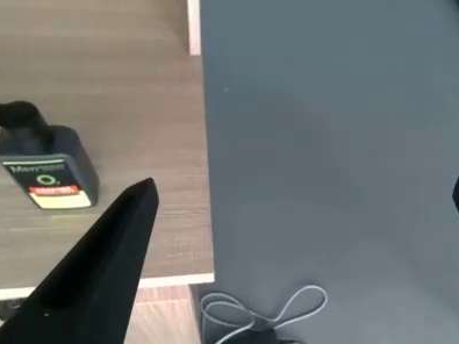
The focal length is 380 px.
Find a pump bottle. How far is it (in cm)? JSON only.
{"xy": [40, 165], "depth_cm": 34.4}
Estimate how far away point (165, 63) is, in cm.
50.8
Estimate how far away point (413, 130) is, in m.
1.480
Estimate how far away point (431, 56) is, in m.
1.668
